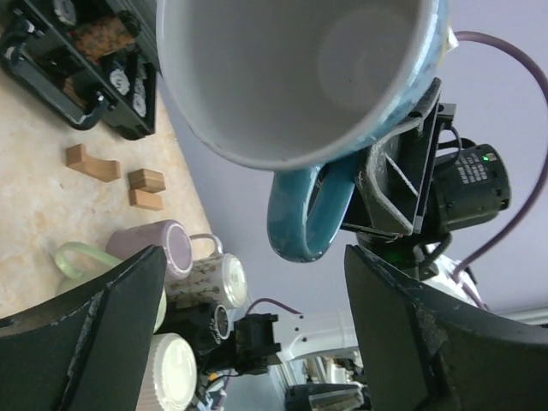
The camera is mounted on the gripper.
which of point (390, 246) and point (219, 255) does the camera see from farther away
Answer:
Point (219, 255).
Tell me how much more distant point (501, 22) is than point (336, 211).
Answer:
0.551 meters.
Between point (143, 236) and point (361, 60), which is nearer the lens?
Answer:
Point (361, 60).
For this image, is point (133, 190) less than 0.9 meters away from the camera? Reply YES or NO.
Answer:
YES.
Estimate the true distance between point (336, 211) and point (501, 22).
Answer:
0.755 meters.
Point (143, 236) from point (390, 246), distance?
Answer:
0.308 meters.
